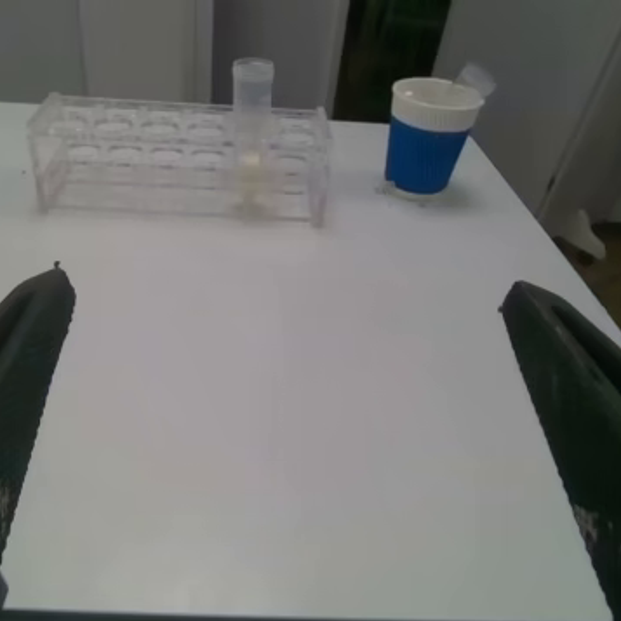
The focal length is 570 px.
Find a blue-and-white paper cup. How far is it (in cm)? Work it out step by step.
Location: (437, 105)
Opposite edges: (428, 194), (439, 80)
Apparent size = √((439 - 428)² + (194 - 80)²) = 115 px
True size ≈ 10.2 cm
Distance = focal length · true size / apparent size = 570 · 10.2 / 115 = 50.6 cm
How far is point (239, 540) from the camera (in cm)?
26.4
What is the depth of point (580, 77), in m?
1.383
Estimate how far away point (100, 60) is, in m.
1.264
